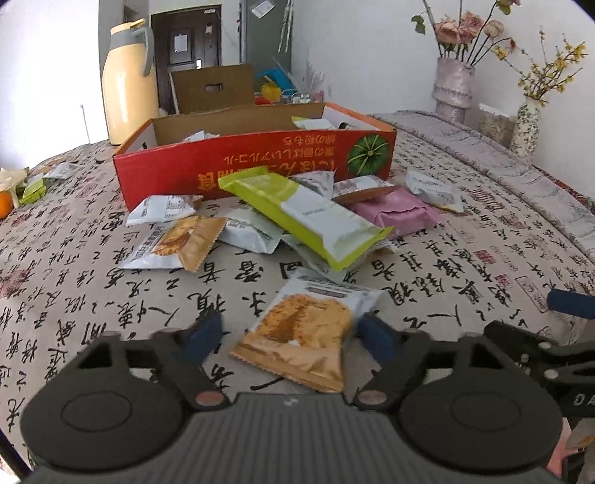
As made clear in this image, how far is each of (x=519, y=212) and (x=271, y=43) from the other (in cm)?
313.0

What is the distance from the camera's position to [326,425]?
5.0 cm

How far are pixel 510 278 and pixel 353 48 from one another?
1739 millimetres

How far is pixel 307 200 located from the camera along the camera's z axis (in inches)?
8.26

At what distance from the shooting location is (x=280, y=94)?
236.8cm

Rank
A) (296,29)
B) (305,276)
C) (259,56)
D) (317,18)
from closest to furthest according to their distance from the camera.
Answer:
(305,276)
(317,18)
(296,29)
(259,56)

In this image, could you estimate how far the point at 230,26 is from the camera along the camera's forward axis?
340.6cm

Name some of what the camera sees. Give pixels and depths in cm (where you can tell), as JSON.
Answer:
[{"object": "long green-and-white packet", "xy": [305, 216], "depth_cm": 18.7}, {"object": "orange-and-white biscuit packet", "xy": [312, 317], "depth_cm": 14.6}, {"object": "brown cardboard box", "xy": [212, 88], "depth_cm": 109.6}, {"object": "pink packet", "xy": [394, 212], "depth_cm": 23.7}, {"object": "red open box", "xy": [253, 164]}, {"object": "yellow thermos jug", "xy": [128, 82], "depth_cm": 46.8}]

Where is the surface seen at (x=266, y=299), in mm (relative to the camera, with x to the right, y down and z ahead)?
(-17, 33, 182)

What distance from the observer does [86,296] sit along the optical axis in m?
0.17

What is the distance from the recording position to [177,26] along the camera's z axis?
10.433 feet

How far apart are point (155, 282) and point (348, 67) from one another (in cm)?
182.8

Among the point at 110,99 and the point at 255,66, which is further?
the point at 255,66

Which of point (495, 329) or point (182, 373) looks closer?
point (182, 373)

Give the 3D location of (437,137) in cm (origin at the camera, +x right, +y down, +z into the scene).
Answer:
(35.5, -27.3, 57.5)

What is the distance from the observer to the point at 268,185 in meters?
0.23

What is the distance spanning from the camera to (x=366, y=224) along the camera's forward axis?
0.19 metres

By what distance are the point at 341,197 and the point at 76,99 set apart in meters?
3.04
